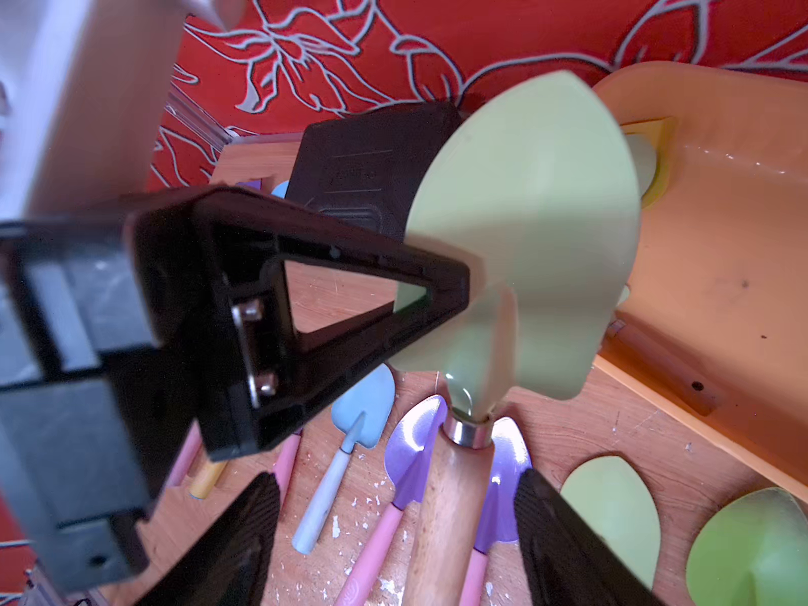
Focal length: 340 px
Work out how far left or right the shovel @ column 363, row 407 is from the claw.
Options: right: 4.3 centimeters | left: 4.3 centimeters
left: 4.3 centimeters
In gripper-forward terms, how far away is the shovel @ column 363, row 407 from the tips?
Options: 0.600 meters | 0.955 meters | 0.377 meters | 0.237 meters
0.237 meters
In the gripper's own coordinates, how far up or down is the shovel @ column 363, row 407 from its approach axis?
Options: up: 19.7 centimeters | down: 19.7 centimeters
down: 19.7 centimeters
